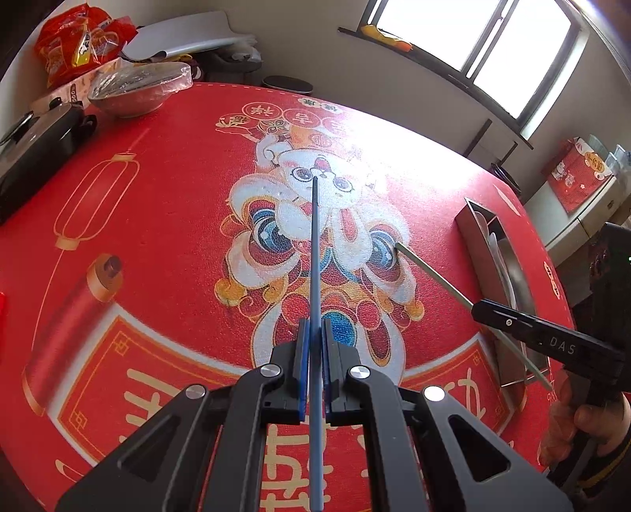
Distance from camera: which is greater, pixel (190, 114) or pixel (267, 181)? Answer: pixel (190, 114)
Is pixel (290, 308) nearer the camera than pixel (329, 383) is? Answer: no
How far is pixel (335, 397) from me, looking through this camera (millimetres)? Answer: 66
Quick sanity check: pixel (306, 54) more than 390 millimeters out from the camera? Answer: yes
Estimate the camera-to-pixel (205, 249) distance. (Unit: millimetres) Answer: 196
